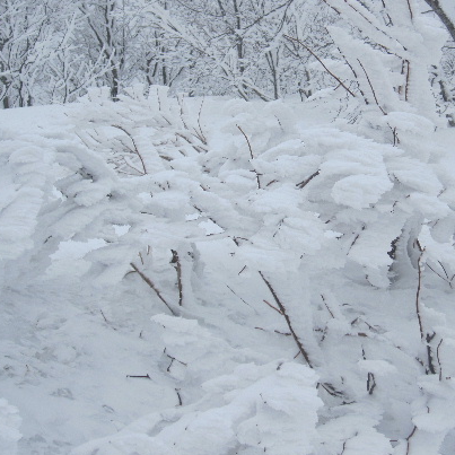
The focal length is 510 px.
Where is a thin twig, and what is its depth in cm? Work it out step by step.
Position in the image: (287, 320)
Edges: (261, 271), (312, 367)
Span in pixels = sqrt((312 - 261)^2 + (367 - 271)^2) = 109 px
Physical span ≈ 26.0 cm
Depth = focal length * physical span / span in pixels = 510 * 26.0 / 109 = 121.7 cm
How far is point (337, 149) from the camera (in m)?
1.13
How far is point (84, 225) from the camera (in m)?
1.11
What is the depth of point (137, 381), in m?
1.22
